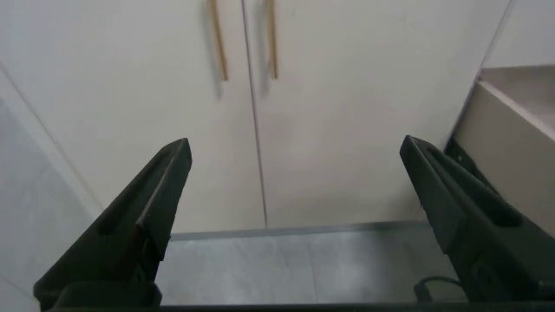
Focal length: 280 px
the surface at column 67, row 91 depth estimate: 449 mm
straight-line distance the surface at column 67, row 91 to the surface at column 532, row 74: 797 mm
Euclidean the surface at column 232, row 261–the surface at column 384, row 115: 543 mm
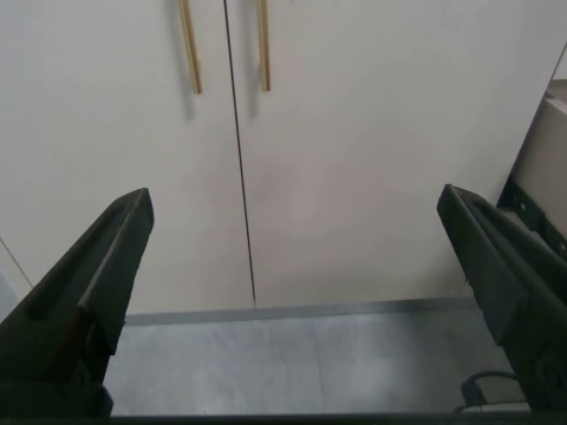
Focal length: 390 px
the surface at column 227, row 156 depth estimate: 495 mm
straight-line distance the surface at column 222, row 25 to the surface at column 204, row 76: 56 mm
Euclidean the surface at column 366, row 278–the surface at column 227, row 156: 336 mm
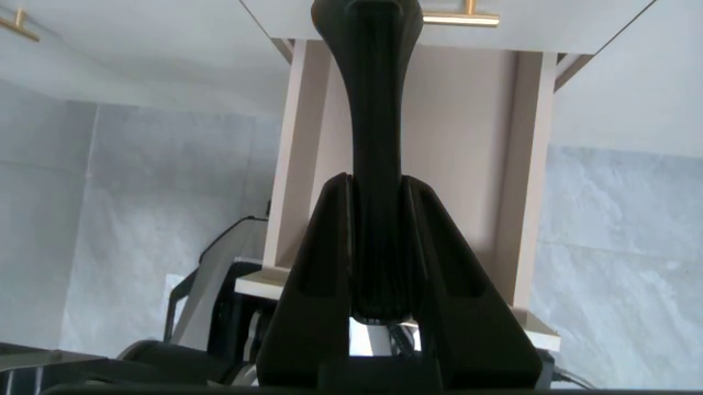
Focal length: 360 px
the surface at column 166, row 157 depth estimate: 1053 mm
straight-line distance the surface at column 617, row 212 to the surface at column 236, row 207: 961 mm
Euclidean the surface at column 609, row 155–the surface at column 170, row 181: 1146 mm
